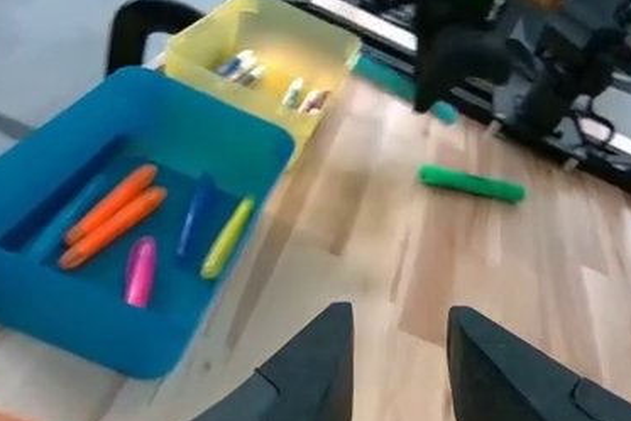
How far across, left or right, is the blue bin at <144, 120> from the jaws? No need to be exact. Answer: Looks like 0.17 meters to the left.
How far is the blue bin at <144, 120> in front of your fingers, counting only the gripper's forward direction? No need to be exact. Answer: Roughly 0.30 meters.
